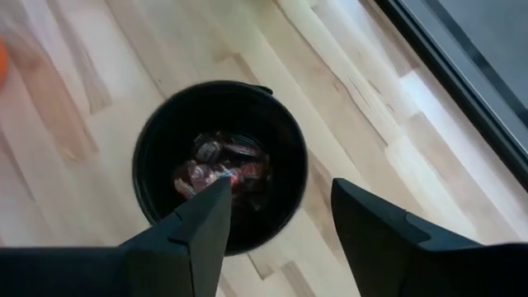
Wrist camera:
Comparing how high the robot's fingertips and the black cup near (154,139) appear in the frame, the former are lower.
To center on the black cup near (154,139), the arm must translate left.
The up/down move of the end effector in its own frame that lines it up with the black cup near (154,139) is 0.023 metres down.
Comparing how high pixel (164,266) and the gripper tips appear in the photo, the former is lower.
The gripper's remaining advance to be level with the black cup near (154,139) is 0.130 metres.
